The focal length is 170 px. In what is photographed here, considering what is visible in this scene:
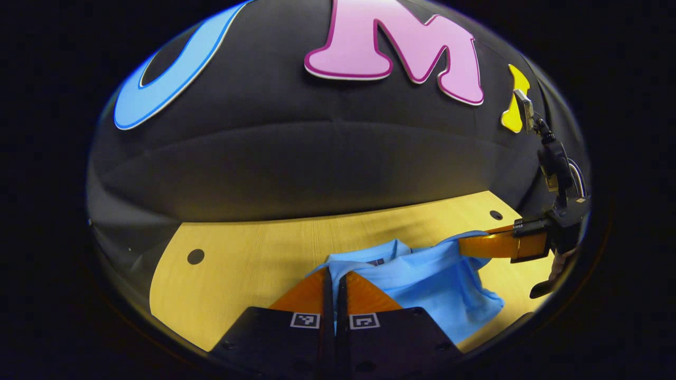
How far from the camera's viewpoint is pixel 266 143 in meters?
0.212

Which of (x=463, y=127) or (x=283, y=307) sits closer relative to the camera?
(x=283, y=307)

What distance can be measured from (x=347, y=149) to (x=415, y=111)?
127 mm

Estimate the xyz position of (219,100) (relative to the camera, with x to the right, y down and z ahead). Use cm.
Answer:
(-15.0, -13.5, 14.4)

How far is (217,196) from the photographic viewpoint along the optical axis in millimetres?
264

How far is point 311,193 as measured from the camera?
0.308 metres

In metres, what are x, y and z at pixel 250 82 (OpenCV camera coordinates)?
(-0.105, -0.152, 0.141)

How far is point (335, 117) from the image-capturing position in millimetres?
203

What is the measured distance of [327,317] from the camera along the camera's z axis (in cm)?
6.4

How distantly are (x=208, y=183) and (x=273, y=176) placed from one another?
12.7cm

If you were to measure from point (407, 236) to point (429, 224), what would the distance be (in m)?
0.067

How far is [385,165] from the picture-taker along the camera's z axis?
0.910 feet

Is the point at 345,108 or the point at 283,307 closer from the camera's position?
the point at 283,307

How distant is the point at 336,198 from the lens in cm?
32.8

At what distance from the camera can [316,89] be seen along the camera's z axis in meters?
0.168

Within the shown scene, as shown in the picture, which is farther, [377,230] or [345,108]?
[377,230]

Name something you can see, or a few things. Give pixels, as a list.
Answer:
- light-blue short-sleeved polo shirt [422,274]

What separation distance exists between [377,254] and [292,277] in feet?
0.542
